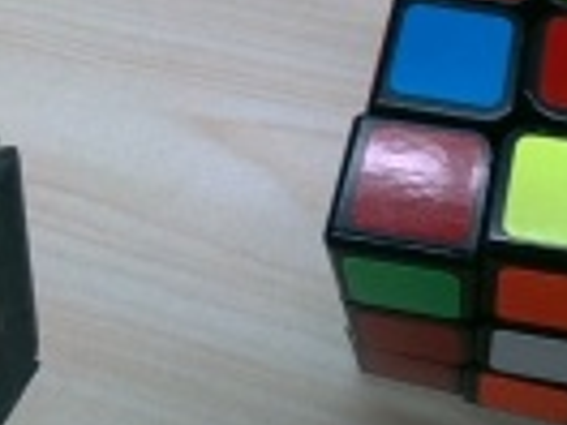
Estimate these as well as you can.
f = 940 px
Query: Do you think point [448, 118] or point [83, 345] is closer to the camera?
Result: point [448, 118]
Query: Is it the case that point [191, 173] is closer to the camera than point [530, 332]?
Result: nope
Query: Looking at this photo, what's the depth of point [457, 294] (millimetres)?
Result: 116 millimetres
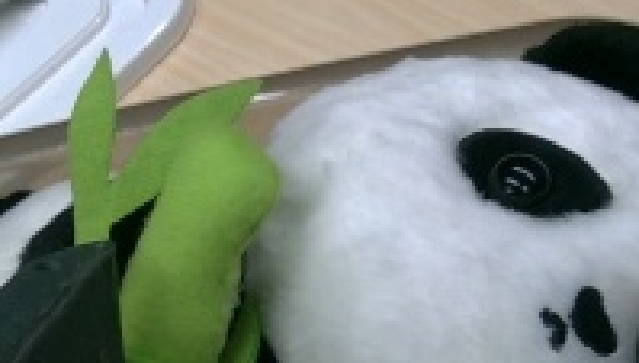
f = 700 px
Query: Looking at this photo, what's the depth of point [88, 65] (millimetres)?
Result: 357 millimetres
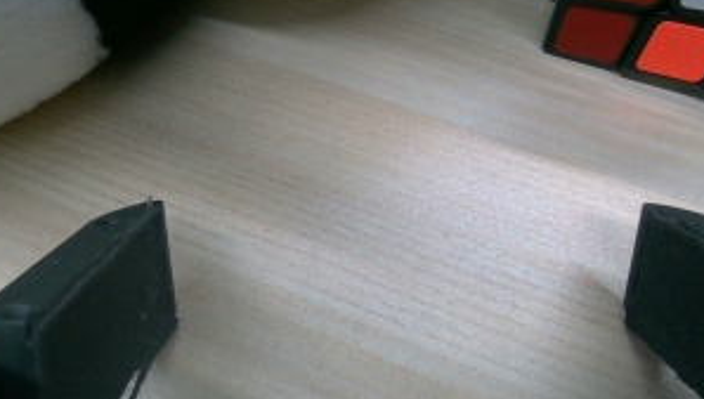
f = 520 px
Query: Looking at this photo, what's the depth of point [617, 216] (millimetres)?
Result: 108 millimetres
